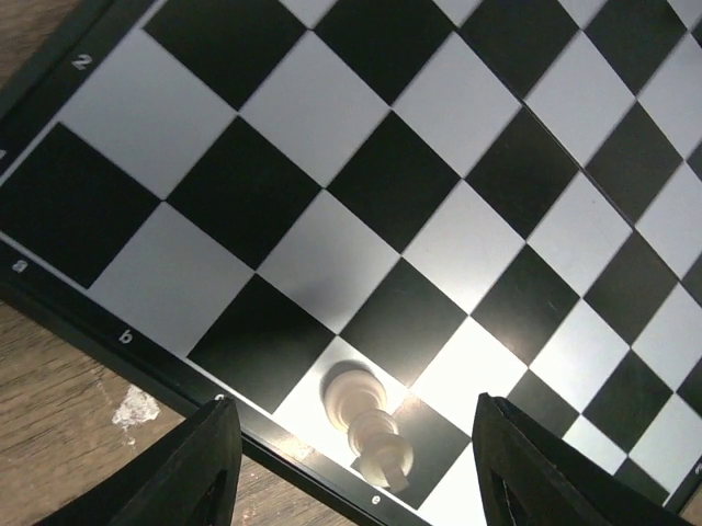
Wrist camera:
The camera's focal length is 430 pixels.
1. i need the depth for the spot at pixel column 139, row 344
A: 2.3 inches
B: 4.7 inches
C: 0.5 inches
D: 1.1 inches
B
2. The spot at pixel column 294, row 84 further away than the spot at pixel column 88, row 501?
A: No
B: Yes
B
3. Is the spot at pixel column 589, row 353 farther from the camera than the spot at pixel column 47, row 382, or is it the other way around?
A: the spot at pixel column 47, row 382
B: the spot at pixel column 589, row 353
B
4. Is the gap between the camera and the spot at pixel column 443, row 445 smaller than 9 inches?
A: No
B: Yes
B
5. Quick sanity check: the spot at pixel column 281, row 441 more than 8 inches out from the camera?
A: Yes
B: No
B
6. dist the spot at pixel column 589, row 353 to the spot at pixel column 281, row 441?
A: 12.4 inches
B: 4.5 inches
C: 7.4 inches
B
